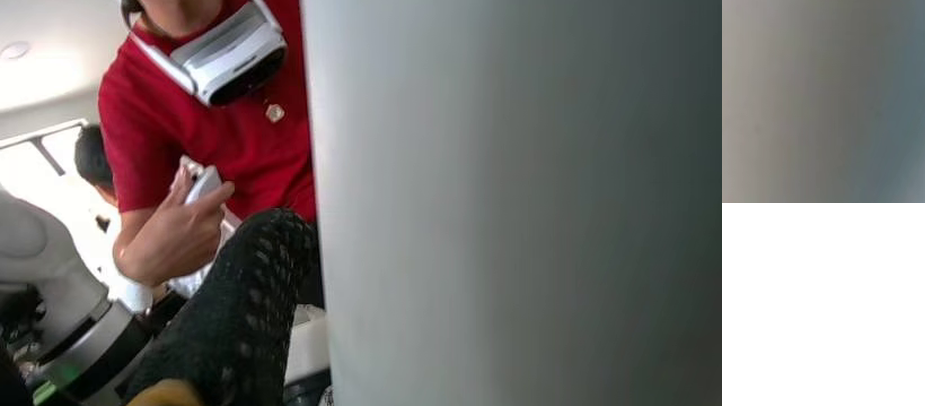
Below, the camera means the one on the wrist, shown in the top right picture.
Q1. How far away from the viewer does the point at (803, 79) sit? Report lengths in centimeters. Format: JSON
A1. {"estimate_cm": 5.5}

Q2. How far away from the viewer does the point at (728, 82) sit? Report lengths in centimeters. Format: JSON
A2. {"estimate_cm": 5.9}

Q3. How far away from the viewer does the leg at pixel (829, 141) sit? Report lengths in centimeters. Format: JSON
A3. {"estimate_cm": 5.6}

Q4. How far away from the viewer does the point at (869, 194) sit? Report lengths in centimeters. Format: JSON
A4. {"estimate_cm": 6.0}

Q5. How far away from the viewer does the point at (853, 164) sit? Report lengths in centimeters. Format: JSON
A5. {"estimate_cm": 5.8}

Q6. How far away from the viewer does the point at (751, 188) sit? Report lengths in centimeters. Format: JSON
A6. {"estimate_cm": 5.8}

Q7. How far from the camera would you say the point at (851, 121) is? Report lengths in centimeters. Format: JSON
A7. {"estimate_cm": 5.7}

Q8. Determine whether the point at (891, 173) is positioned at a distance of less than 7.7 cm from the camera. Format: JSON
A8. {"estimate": true}

